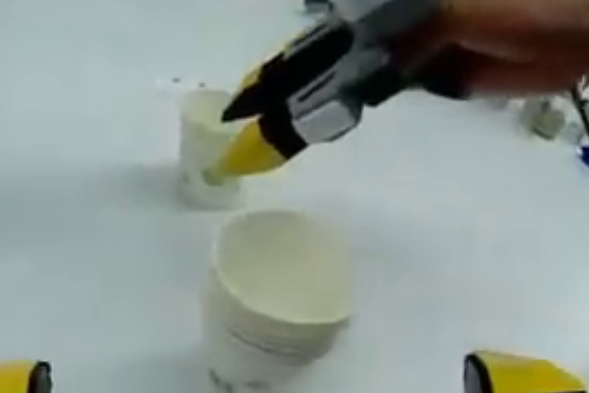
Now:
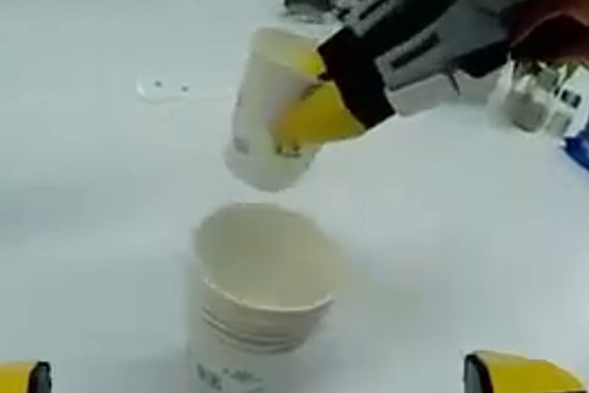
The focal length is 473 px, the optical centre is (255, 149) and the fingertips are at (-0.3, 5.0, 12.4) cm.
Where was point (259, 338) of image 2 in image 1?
[274, 347]
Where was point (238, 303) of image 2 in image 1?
[257, 313]
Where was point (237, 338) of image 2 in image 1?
[253, 347]
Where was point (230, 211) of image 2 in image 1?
[250, 217]
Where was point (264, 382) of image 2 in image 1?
[275, 391]
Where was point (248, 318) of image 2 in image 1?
[266, 327]
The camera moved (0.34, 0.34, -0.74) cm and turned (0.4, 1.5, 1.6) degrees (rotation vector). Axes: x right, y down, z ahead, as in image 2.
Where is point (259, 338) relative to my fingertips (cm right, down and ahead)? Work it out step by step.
Match in image 1: (274, 347)
Lens distortion: too large to triangulate
Estimated depth ~ 20.8 cm
Right of the camera ~ 0.2 cm
Down from the camera ~ 8.8 cm
From the fingertips = (right, down, depth) - fingertips = (0.2, 8.8, 20.8) - (-0.3, 5.0, 12.4) = (0.5, 3.8, 8.4) cm
Between the fingers? no
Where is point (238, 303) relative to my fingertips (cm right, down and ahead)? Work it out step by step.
Match in image 1: (257, 313)
Lens distortion: small
Without the rotation = (257, 313) rotated by (-0.4, -1.5, -1.6) degrees = (249, 317)
Shift in y = 317 - 303 = 14 px
Pixels from centre = 317 - 149 = 168 px
Depth = (focal length * move down - pixels from centre * move ahead) / shift = (473 * 0.34 - 168 * (-0.74)) / 14 = (160.82 - (-124.32)) / 14 = 285.14 / 14 = 20.4 cm
Right of the camera ~ -0.7 cm
Down from the camera ~ 6.9 cm
From the fingertips = (right, down, depth) - fingertips = (-0.7, 6.9, 20.4) - (-0.3, 5.0, 12.4) = (-0.4, 1.9, 8.0) cm
Between the fingers? no
